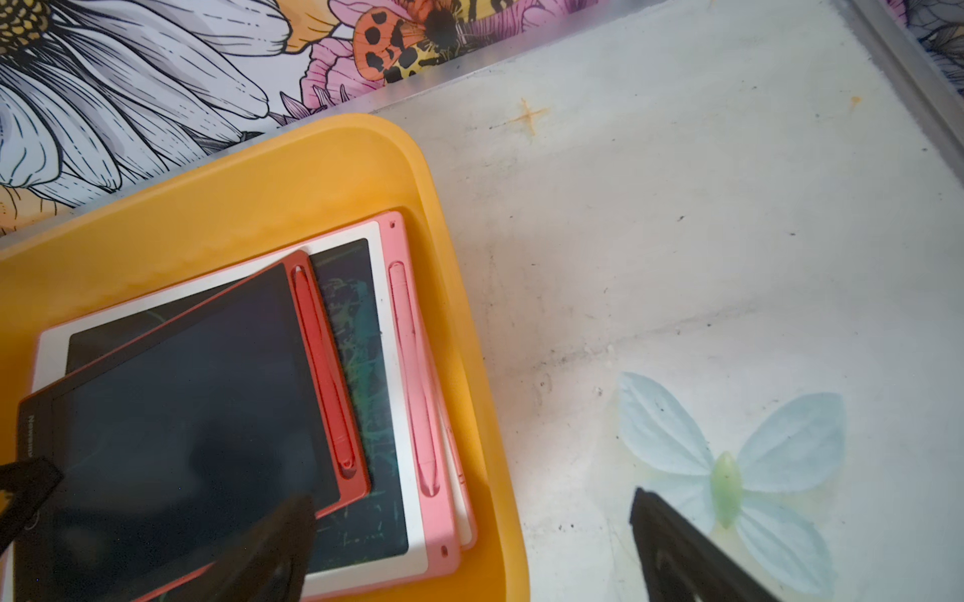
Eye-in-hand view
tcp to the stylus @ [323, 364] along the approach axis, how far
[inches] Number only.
4
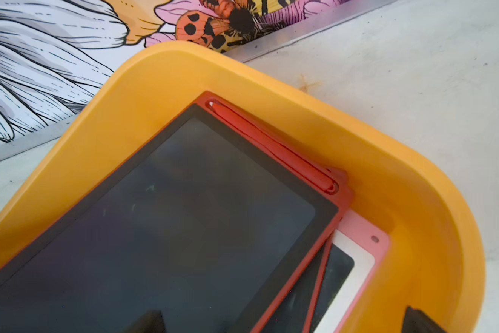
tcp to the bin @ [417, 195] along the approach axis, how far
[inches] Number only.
2
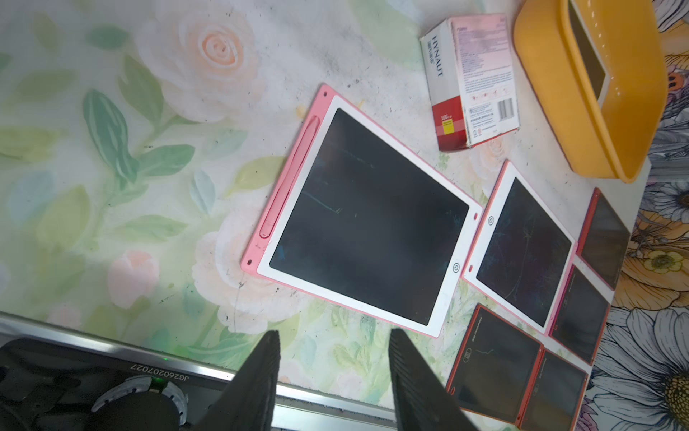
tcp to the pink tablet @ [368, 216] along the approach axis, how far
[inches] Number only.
7
